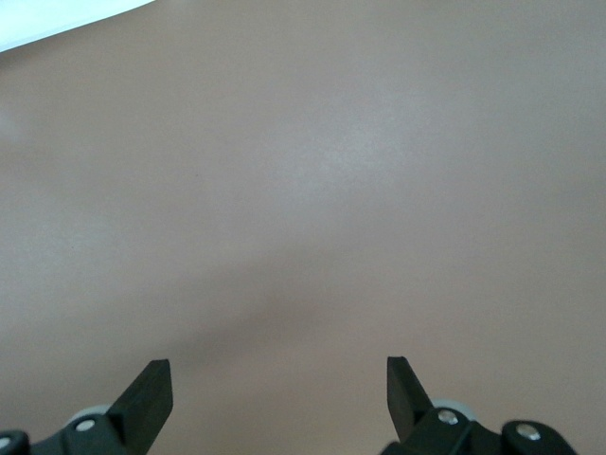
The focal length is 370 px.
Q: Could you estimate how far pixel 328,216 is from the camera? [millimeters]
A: Roughly 623 mm from the viewpoint.
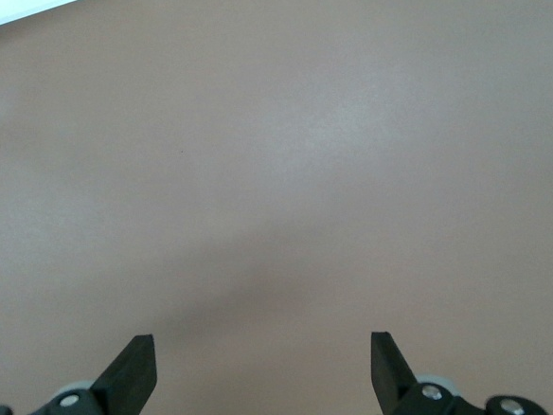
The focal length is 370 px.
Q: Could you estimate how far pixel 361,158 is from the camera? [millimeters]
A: Roughly 614 mm from the viewpoint.
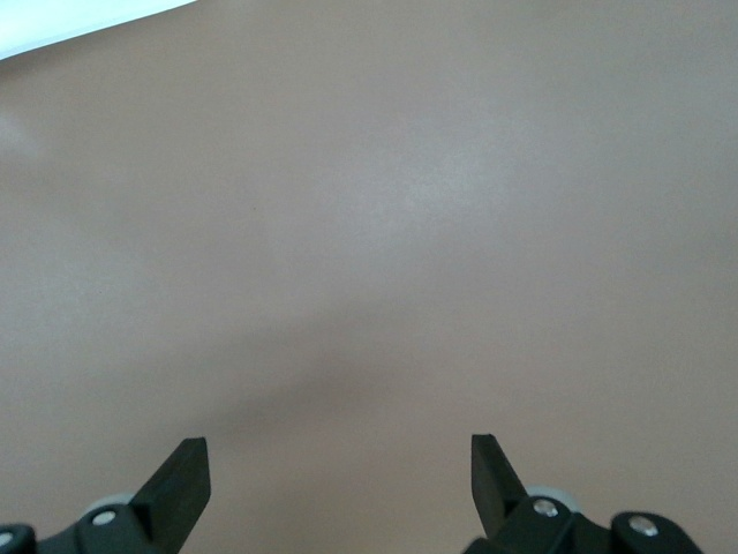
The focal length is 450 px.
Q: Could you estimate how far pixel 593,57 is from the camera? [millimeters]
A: Roughly 600 mm from the viewpoint.
